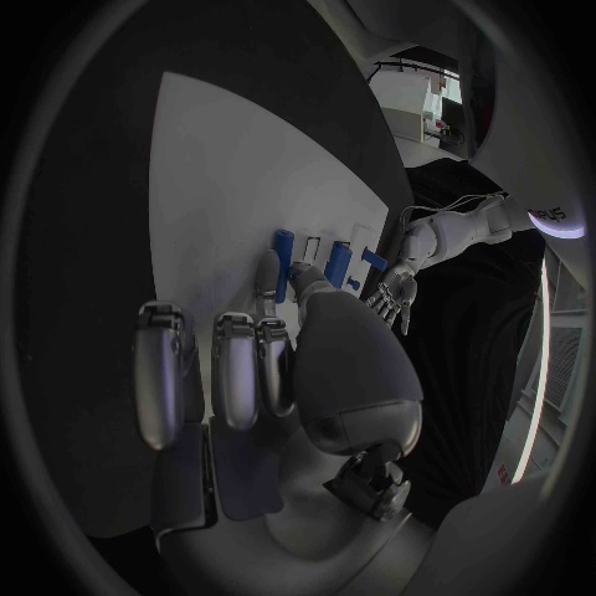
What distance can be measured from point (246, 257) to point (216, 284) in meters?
0.028

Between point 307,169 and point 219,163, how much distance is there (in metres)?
0.078

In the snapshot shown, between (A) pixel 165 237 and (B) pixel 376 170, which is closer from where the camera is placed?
(A) pixel 165 237

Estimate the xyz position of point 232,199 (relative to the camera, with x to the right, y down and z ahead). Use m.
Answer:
(-0.039, -0.050, 0.097)

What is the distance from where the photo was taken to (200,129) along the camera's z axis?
0.064 metres

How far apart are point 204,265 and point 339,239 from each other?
16.8cm

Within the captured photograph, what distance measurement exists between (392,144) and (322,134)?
222 millimetres

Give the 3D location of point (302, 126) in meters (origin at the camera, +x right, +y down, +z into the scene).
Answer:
(0.007, -0.109, 0.107)

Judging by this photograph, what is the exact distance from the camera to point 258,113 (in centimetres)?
8.1

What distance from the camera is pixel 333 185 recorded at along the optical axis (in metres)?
0.161

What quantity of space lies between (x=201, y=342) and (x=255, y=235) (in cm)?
8.0

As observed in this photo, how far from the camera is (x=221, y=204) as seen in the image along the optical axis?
93 millimetres

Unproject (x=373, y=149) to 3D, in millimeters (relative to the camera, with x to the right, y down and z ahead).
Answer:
(115, -172, 191)

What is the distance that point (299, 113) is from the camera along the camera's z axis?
0.328ft

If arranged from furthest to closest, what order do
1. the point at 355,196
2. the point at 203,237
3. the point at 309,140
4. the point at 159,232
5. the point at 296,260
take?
the point at 355,196, the point at 296,260, the point at 309,140, the point at 203,237, the point at 159,232

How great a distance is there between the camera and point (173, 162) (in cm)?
6.2

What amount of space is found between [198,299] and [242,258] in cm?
4.1

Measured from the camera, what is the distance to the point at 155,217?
0.221 feet

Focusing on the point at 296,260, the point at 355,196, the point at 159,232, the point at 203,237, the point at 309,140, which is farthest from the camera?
the point at 355,196

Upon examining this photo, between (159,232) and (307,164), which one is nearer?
(159,232)

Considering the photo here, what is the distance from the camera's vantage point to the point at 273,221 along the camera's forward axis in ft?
0.417

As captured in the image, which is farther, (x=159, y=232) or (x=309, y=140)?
(x=309, y=140)

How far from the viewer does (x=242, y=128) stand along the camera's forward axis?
8.0 cm
